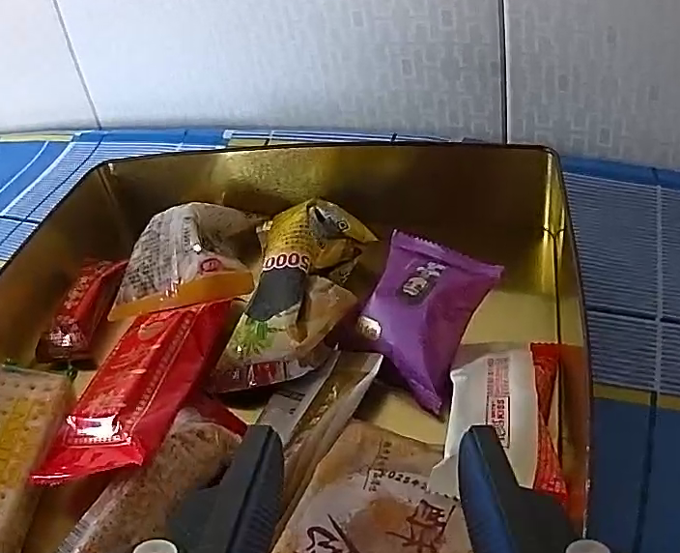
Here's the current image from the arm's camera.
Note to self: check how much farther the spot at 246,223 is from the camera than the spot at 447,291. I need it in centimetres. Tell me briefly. About 8.2 cm further away.
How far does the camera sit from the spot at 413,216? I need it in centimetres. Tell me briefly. Maybe 33.6 cm.
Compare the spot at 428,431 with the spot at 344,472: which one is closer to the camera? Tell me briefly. The closer one is the spot at 344,472.
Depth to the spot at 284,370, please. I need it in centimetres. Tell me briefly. The spot at 284,370 sits about 25.6 cm away.
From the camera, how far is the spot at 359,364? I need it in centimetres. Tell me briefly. Its depth is about 25.7 cm.
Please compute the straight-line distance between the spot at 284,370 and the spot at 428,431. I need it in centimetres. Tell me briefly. Looks like 6.7 cm.
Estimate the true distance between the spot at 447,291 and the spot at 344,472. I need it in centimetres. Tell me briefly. Straight line: 9.3 cm.
